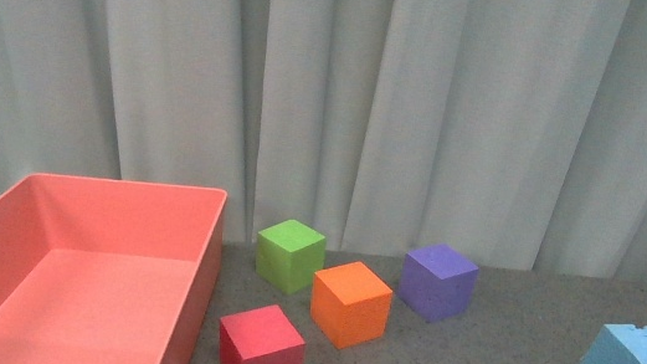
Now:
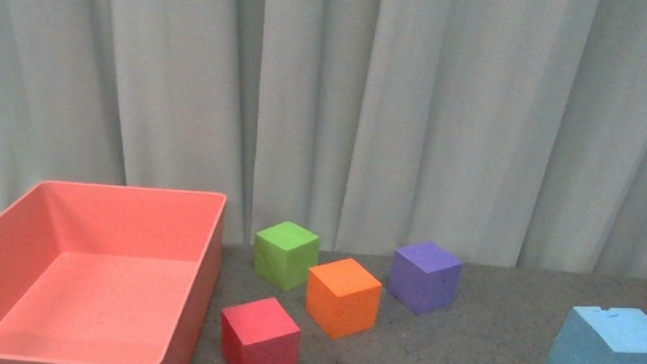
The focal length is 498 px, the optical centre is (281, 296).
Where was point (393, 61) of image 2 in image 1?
[408, 49]
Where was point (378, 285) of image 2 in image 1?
[388, 292]
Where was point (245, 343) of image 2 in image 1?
[245, 357]
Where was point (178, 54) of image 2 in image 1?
[176, 38]
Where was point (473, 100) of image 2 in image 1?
[494, 92]
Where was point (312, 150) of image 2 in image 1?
[319, 144]
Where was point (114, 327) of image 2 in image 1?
[105, 332]
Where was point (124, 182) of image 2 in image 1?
[119, 174]
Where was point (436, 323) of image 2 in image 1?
[449, 332]
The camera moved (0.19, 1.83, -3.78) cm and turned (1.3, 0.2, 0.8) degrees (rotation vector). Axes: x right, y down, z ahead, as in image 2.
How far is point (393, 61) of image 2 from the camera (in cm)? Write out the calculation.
Same point in image 1: (408, 49)
Lens distortion: small
With the camera's turn undone = (408, 49) rotated by (-1.3, -0.2, -0.8) degrees = (401, 61)
Shift in x = 401 - 393 = 8 px, too small to triangulate
Depth by eye ≈ 56.5 cm
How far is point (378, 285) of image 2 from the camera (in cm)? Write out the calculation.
Same point in image 1: (388, 292)
Lens distortion: small
With the camera's turn undone = (388, 292) rotated by (-1.3, -0.2, -0.8) degrees = (386, 302)
Shift in y = 302 - 285 = 17 px
Pixels from centre = 302 - 296 = 6 px
Depth = (focal length * move down - pixels from centre * move ahead) / shift = (498 * 1.83 - 6 * (-3.78)) / 17 = (911.34 - (-22.68)) / 17 = 934.02 / 17 = 54.9 cm
